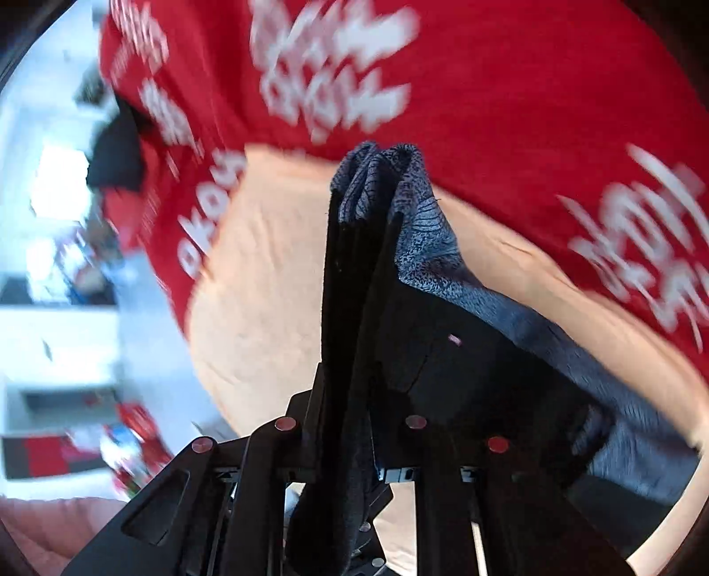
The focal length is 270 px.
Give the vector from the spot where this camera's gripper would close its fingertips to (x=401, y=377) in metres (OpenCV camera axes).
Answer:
(0.039, 0.020, 0.070)

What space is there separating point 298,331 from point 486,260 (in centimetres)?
24.7

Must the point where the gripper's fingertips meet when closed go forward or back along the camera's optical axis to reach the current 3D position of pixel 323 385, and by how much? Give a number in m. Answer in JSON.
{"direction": "back", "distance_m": 0.037}

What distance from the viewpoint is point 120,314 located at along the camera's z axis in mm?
2969

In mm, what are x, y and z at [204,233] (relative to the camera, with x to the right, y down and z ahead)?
(-303, -146, 509)

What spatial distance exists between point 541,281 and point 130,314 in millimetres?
4029

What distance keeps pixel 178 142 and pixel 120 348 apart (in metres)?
3.851

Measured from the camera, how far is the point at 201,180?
548 mm

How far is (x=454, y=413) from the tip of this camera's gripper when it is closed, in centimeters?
12.2

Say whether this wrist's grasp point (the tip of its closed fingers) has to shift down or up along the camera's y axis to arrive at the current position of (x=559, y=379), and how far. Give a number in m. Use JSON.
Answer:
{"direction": "down", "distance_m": 0.033}

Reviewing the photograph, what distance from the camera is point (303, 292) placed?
1.173ft

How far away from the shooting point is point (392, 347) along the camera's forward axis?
196 millimetres

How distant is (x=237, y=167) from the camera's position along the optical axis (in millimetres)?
487

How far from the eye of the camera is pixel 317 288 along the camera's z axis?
13.71 inches

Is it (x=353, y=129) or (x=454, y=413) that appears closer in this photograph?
(x=454, y=413)

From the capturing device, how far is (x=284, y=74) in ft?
0.664

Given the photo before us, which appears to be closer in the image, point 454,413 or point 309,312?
point 454,413

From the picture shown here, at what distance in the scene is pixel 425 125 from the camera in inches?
7.26

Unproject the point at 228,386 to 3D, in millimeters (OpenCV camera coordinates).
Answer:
(-211, 148, 435)

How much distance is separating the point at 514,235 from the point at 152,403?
3.743 metres

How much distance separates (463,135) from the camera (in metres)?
0.171

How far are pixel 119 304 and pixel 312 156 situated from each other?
426.2cm

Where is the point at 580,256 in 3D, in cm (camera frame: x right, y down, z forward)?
(21.2, -4.2, 17.9)

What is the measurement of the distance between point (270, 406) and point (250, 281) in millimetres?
195

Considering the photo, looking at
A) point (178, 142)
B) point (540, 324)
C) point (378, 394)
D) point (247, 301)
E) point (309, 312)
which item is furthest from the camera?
point (178, 142)

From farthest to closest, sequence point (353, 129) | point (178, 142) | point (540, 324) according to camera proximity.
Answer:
1. point (178, 142)
2. point (353, 129)
3. point (540, 324)
